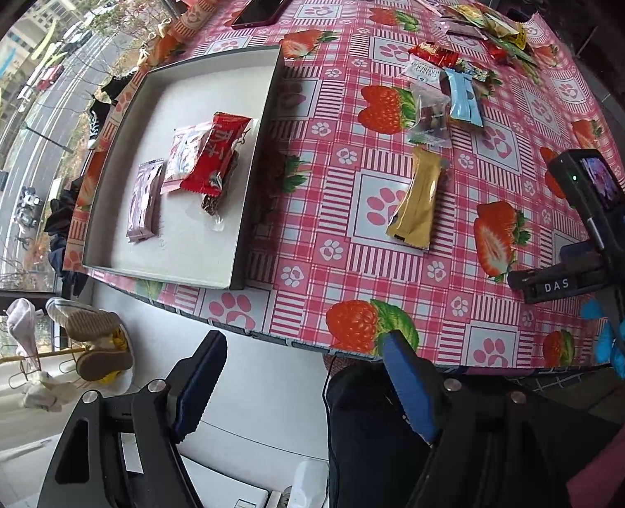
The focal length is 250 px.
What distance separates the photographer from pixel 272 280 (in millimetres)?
219

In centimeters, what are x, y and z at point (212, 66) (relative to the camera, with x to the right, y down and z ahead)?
(-13.1, -25.6, 25.4)

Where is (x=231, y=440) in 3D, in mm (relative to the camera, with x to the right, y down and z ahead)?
(-290, 667, 700)

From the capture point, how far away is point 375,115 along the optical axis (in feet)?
0.776

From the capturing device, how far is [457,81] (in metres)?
0.209

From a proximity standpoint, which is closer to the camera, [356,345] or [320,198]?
[356,345]

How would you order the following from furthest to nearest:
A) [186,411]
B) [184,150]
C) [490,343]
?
[184,150] > [490,343] > [186,411]

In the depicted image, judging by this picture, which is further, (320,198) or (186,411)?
(320,198)

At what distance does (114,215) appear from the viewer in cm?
24.2

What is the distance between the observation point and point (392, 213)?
21.9 centimetres

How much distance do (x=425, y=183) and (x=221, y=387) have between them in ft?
2.775

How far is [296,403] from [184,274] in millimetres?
676

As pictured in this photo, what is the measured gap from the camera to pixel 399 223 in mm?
210

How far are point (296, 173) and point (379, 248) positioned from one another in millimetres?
102

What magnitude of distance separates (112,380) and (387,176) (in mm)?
1198

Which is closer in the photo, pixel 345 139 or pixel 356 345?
pixel 356 345

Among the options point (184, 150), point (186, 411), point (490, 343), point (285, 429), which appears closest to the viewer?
point (186, 411)

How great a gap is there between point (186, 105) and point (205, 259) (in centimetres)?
21.0

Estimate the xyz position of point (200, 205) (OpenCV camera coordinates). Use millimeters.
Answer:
(-104, -46, 219)

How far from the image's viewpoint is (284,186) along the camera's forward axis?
230mm

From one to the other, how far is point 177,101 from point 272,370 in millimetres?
751

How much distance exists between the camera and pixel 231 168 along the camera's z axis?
22.5cm

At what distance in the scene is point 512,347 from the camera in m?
0.186
